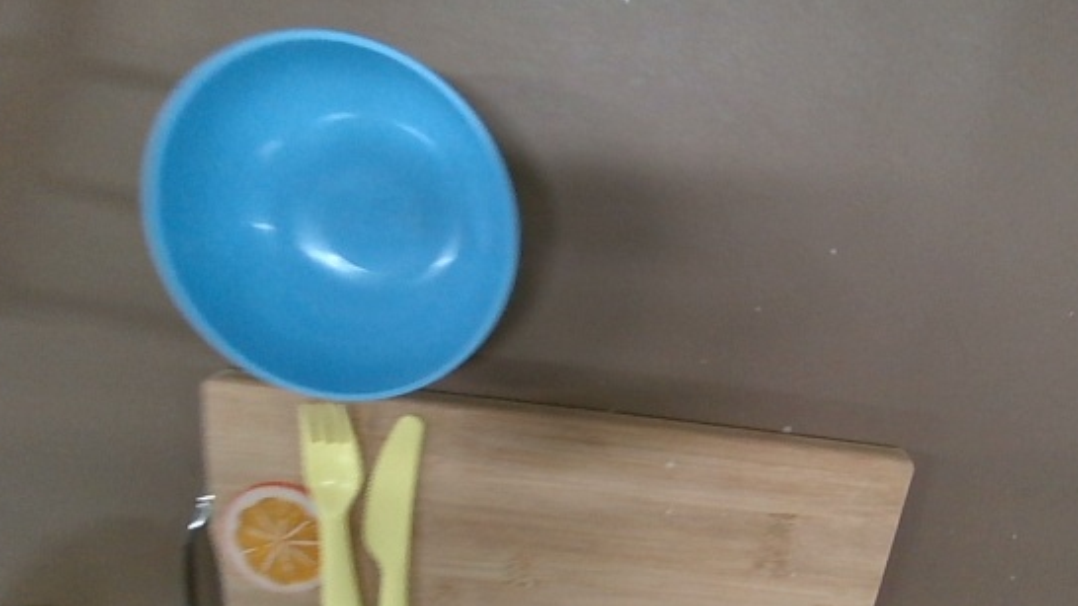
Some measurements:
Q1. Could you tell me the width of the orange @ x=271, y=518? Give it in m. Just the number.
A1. 0.044

